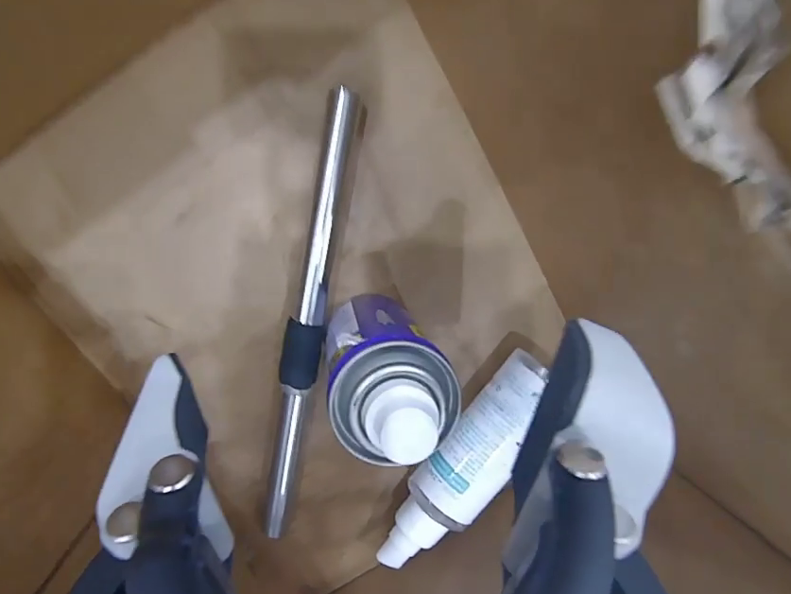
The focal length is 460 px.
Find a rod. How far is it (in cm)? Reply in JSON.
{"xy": [345, 109], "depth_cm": 19.1}
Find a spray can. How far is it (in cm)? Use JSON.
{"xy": [390, 390], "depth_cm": 14.0}
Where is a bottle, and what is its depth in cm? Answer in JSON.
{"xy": [471, 466], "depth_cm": 22.6}
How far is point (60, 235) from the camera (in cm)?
20.7
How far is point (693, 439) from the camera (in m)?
0.18
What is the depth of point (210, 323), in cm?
22.6
